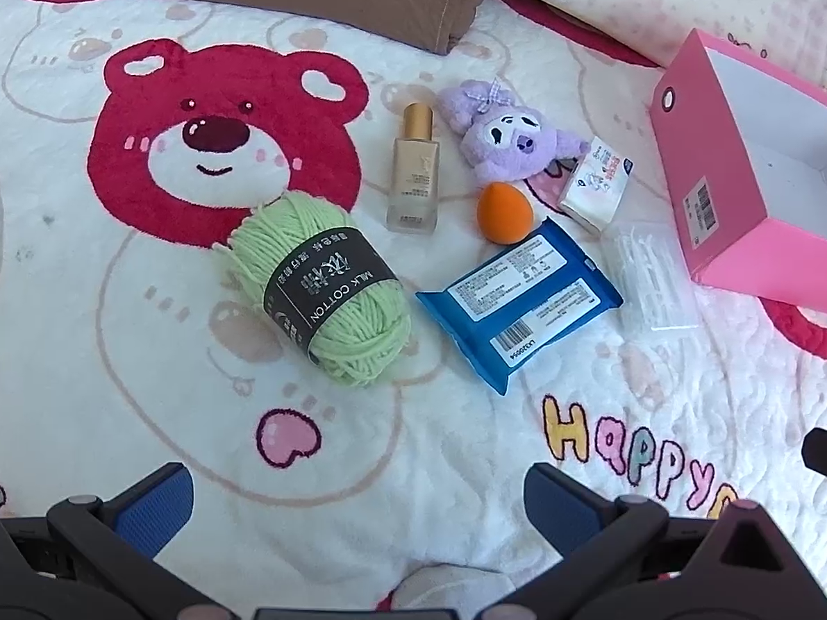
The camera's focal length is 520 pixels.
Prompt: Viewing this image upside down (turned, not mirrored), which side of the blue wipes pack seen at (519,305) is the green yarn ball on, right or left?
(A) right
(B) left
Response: (A)

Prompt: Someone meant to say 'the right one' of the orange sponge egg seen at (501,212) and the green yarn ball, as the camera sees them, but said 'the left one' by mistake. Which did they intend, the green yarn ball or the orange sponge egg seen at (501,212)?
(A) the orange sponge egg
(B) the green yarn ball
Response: (A)

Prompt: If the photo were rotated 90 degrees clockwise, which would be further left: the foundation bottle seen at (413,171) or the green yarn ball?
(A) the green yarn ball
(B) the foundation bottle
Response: (A)

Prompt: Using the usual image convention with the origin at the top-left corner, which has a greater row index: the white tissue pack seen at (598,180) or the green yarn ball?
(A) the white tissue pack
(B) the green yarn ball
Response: (B)

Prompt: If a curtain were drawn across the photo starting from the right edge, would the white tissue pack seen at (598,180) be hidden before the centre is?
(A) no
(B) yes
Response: (B)

